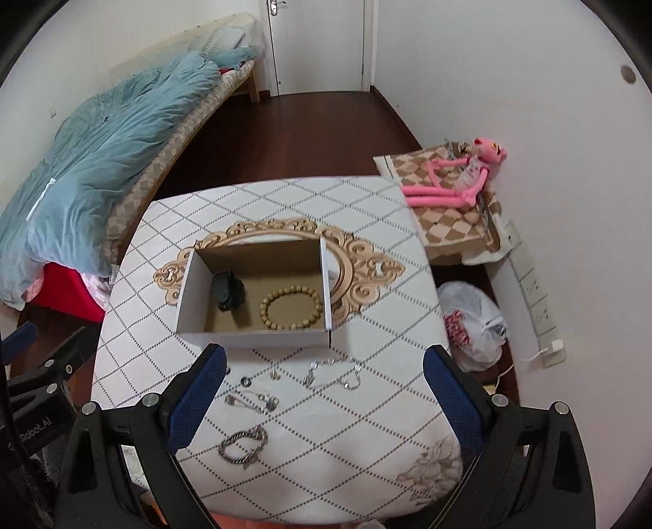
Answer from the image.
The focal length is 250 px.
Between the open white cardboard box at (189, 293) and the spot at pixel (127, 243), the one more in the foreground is the open white cardboard box at (189, 293).
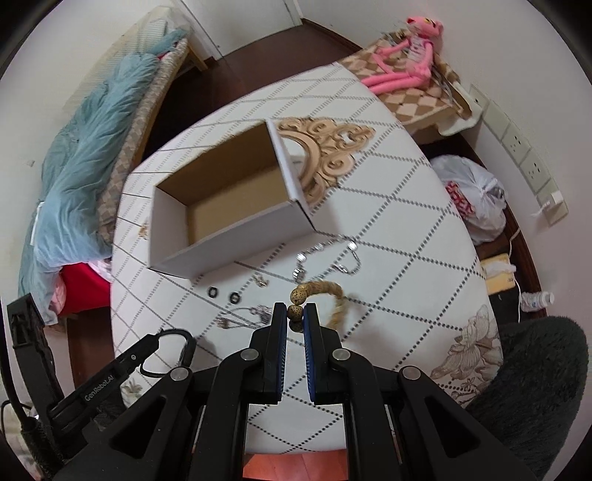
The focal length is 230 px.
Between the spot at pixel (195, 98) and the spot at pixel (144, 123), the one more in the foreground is the spot at pixel (144, 123).
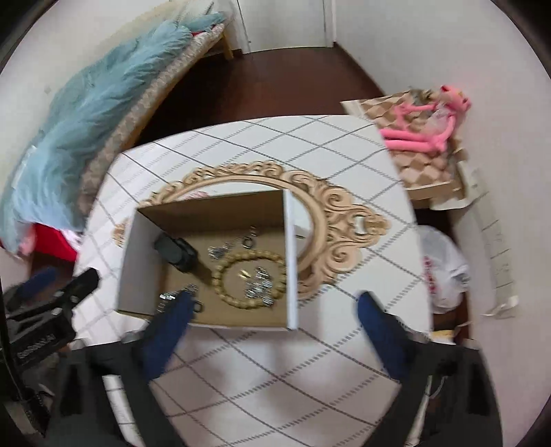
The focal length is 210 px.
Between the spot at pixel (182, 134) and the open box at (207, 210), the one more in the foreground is the open box at (207, 210).
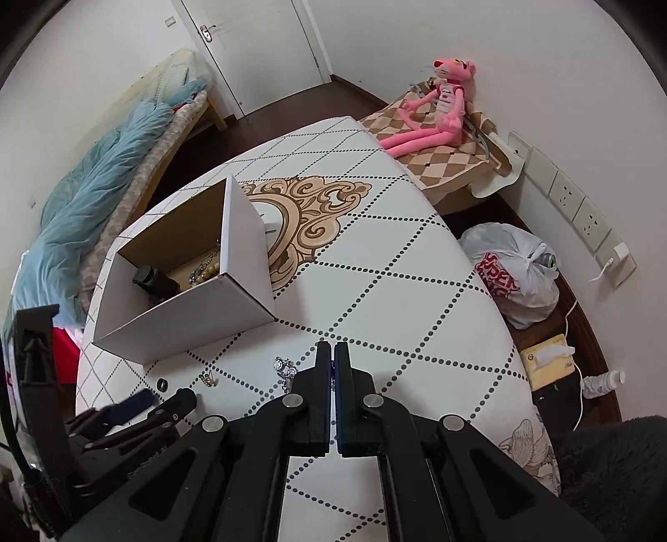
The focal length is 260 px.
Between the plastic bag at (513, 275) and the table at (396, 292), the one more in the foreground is the table.
